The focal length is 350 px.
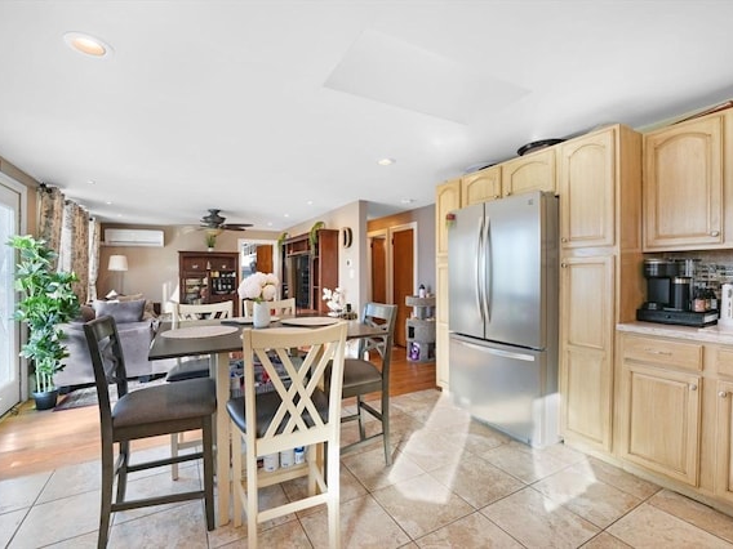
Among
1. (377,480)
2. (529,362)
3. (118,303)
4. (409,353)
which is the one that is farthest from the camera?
(409,353)

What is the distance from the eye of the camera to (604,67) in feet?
5.94

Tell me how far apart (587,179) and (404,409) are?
2351 mm

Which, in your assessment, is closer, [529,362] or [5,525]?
[5,525]

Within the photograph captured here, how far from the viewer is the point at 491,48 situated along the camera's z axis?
166 cm

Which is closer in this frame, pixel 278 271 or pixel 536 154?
pixel 536 154

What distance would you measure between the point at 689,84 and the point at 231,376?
318cm

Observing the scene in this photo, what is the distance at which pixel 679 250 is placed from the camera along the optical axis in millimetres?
2209

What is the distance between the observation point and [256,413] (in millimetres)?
1588

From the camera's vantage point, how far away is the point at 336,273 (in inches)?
229

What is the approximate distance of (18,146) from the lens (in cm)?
285

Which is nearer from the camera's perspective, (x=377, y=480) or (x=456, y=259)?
(x=377, y=480)

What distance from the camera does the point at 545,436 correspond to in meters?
2.48

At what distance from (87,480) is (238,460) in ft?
3.72

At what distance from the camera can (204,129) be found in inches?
102

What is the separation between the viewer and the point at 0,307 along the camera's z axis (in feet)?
10.3

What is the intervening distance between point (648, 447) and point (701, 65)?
2123mm

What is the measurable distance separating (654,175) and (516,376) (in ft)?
5.27

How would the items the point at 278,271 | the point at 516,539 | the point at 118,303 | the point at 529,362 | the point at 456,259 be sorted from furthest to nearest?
the point at 278,271, the point at 118,303, the point at 456,259, the point at 529,362, the point at 516,539

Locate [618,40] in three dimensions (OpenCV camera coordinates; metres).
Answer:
(1.15, -1.07, 1.60)

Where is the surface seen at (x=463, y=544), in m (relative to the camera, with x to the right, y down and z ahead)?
(0.45, 1.24, 1.60)

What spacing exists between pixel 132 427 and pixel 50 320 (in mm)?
2598

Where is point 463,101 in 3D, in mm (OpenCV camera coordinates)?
(629, -1121, 2257)
